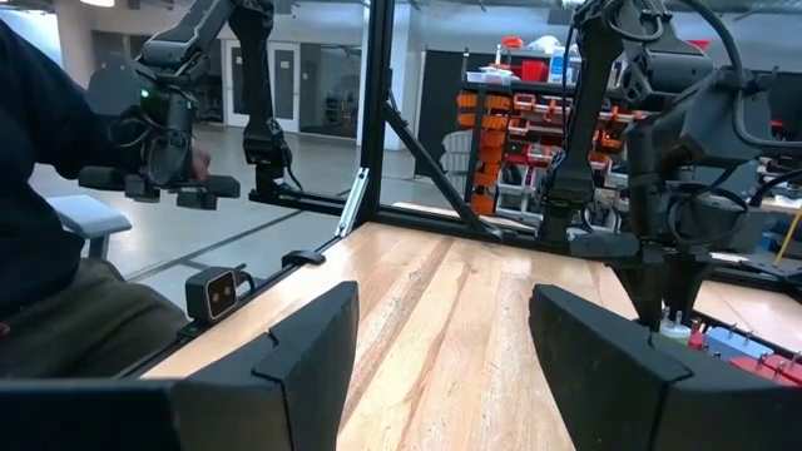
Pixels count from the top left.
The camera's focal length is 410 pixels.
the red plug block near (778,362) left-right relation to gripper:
right
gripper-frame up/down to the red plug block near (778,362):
17.7 cm down
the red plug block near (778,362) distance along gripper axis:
19.1 cm
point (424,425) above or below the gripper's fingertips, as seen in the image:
below
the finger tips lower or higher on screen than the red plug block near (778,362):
higher
